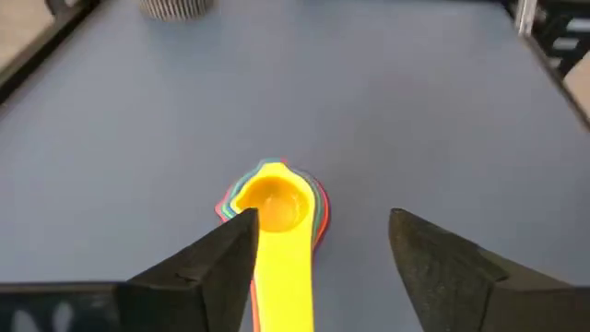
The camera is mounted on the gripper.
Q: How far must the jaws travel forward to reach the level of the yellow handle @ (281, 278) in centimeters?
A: About 6.4 centimeters.
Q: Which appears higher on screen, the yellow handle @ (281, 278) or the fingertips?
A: The fingertips.
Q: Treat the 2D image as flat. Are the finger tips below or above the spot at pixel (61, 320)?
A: Above.
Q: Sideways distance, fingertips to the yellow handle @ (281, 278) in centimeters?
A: Left 2.1 centimeters.
